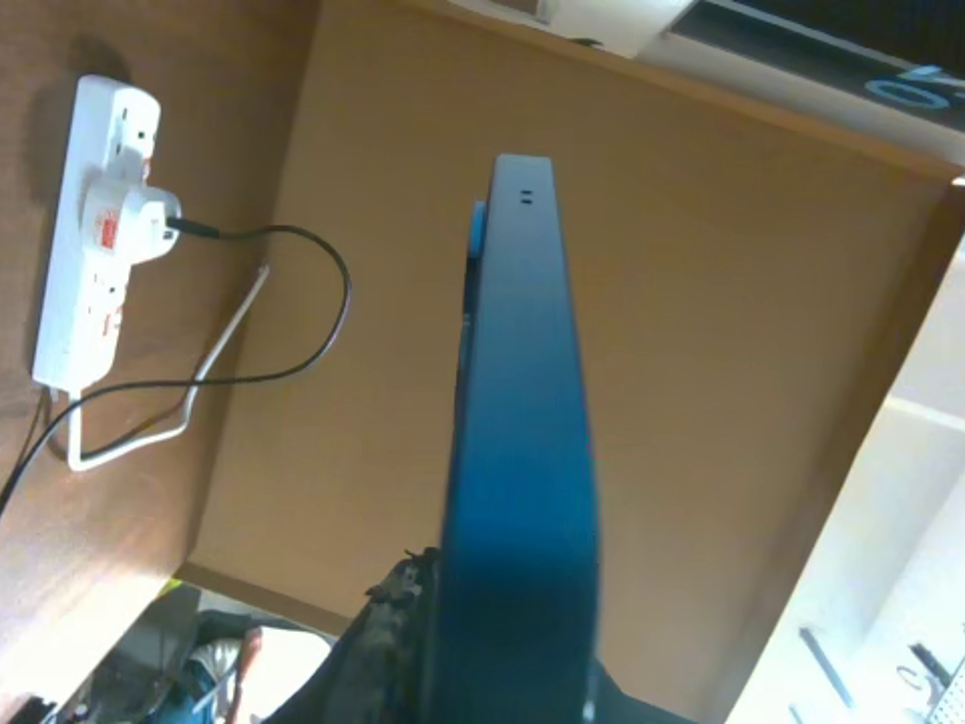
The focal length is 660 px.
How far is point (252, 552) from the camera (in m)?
0.93
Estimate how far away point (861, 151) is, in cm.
75.8
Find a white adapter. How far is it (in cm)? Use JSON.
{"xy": [111, 234], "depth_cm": 39.8}
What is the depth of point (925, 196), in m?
0.77
